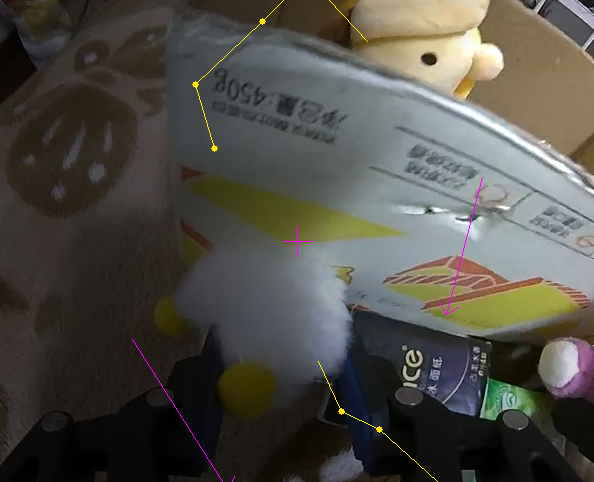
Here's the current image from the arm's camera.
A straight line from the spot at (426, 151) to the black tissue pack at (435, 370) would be 9.6 cm long.
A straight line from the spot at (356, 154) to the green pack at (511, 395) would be 13.3 cm long.
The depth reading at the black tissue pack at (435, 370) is 12.5 cm.
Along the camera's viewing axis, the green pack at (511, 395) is 12.8 cm out.
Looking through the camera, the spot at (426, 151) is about 6.2 cm away.
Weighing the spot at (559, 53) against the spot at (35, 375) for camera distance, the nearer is the spot at (35, 375).
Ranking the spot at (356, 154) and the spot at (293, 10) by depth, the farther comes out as the spot at (293, 10).
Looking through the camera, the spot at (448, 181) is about 6.8 cm away.
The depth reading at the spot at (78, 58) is 21.0 cm.
